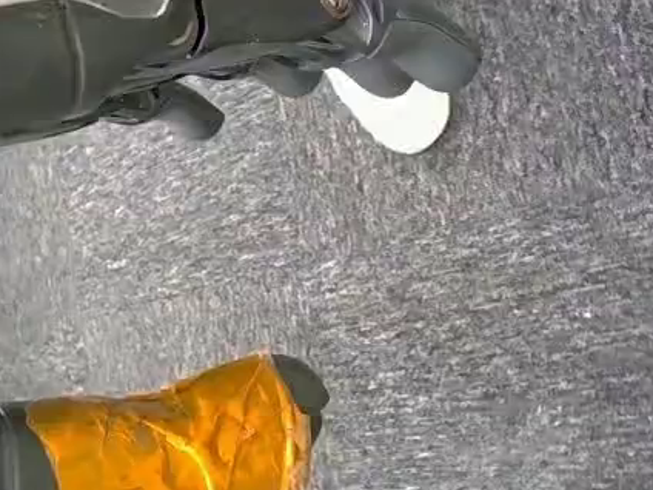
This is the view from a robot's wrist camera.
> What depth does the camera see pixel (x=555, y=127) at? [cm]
Approx. 58.6 cm
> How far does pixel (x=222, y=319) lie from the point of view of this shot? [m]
Approx. 0.838 m
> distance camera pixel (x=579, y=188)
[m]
Approx. 0.571 m
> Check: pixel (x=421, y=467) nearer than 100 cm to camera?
Yes
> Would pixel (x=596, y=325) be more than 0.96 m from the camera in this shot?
No
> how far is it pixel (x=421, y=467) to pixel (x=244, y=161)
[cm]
Approx. 41.6 cm
